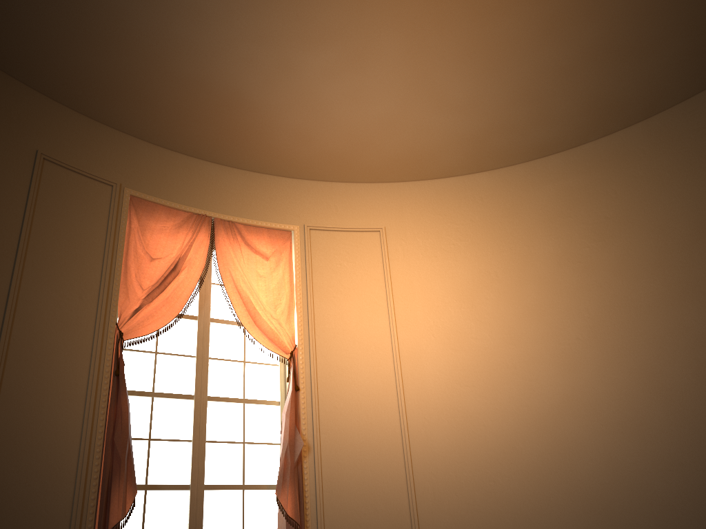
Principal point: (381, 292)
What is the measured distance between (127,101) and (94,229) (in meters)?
0.97

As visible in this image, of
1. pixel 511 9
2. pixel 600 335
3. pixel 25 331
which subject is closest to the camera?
pixel 25 331

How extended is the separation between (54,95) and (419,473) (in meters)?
3.73

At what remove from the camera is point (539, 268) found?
503cm

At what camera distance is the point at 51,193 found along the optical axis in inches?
160

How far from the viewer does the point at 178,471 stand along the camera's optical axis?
4.10 meters

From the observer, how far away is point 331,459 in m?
4.36

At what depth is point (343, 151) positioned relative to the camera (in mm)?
5129

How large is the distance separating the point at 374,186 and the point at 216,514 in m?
3.03

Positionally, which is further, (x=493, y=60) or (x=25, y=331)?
(x=493, y=60)

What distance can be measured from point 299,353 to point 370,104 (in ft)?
6.48

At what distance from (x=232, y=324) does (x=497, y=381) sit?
2.10 m

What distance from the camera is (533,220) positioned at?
17.2 ft

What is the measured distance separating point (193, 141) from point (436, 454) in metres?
3.07

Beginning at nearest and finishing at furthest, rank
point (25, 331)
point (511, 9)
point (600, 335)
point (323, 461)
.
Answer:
1. point (25, 331)
2. point (511, 9)
3. point (323, 461)
4. point (600, 335)

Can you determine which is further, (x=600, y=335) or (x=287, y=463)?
(x=600, y=335)

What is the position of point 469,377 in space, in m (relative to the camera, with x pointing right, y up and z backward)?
(0.69, -0.66, -4.75)

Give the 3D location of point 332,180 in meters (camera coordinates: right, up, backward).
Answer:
(-0.43, 1.00, -5.47)

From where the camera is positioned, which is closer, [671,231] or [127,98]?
[127,98]

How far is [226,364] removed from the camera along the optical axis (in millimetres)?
4605

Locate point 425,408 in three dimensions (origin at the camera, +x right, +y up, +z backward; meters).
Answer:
(0.34, -0.88, -4.63)

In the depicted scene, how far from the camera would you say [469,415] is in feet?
15.1

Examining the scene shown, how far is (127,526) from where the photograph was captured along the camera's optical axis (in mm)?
3803
